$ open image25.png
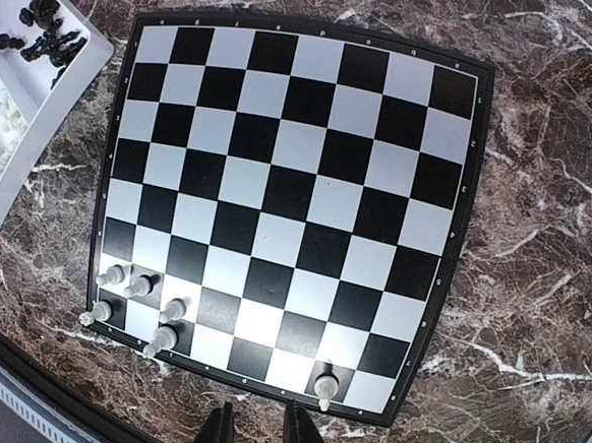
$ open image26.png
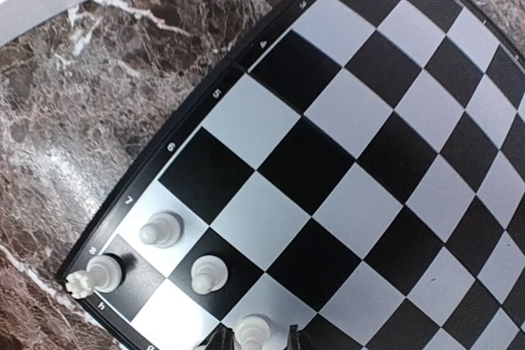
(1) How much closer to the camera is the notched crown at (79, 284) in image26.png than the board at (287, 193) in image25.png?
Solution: 0.123 m
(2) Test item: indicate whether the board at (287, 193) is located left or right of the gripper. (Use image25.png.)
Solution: right
